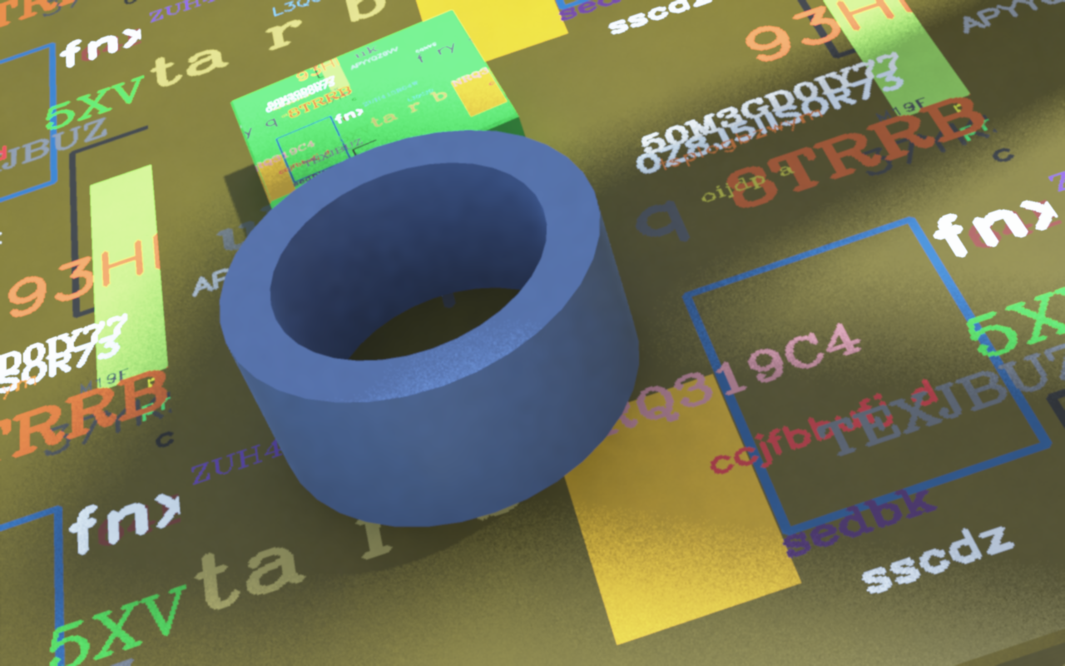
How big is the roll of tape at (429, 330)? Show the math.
Physical span ≈ 10.0 cm
Opposite edges: (248, 385), (619, 274)
Span in pixels = sqrt((619 - 248)^2 + (385 - 274)^2) = 387 px
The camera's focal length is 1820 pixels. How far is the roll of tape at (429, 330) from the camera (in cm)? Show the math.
Distance = focal length * physical span / span in pixels = 1820 * 10.0 / 387 = 47.0 cm
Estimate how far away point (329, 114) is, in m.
0.574
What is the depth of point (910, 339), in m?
0.478
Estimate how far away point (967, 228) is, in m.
0.502
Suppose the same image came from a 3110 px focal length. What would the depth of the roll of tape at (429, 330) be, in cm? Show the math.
Distance = focal length * physical span / span in pixels = 3110 * 10.0 / 387 = 80.4 cm
